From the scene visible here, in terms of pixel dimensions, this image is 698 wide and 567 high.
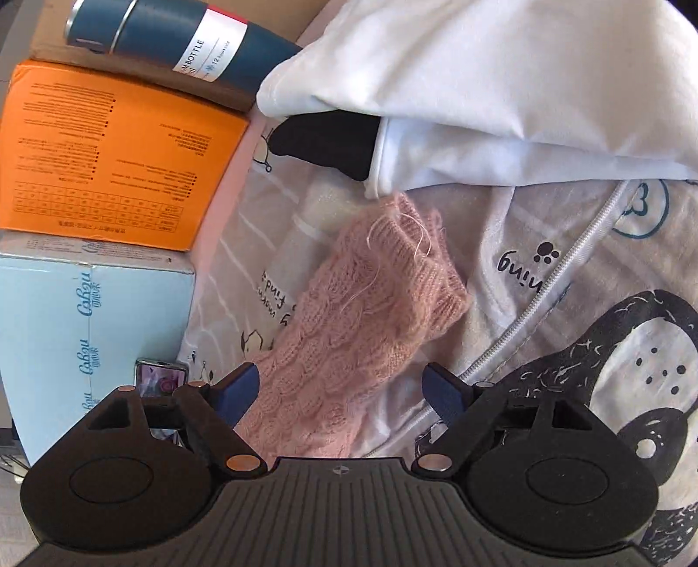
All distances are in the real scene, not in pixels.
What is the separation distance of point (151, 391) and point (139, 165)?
290 millimetres

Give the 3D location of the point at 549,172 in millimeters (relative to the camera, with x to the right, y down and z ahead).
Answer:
(90, -50, 111)

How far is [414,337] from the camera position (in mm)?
131

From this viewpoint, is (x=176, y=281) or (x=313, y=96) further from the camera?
(x=176, y=281)

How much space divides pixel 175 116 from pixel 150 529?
0.348 m

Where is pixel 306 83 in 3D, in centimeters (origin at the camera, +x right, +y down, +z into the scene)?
(-1.6, -10.6, 14.2)

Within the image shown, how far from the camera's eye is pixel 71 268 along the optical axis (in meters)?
0.268

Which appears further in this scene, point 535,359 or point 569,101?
point 535,359

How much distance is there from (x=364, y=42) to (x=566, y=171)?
0.397ft

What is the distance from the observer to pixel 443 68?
11.4 cm

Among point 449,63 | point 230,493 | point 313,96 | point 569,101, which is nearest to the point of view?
point 230,493

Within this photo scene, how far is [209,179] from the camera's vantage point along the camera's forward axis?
34.7 cm

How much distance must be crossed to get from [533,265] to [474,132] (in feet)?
0.207

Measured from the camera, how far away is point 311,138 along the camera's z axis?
0.163 m

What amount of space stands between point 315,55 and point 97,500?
0.673 ft

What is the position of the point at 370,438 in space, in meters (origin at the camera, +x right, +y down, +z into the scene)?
(0.018, 0.080, 0.163)

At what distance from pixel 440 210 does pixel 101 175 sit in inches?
13.32

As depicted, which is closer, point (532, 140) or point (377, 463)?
point (377, 463)

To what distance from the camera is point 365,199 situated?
179 mm

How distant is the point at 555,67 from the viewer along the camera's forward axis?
0.086 m

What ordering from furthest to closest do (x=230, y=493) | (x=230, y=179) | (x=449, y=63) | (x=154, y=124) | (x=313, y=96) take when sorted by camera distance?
(x=230, y=179)
(x=154, y=124)
(x=313, y=96)
(x=449, y=63)
(x=230, y=493)

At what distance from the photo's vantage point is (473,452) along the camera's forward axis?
6.0 cm

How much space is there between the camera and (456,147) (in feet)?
0.429
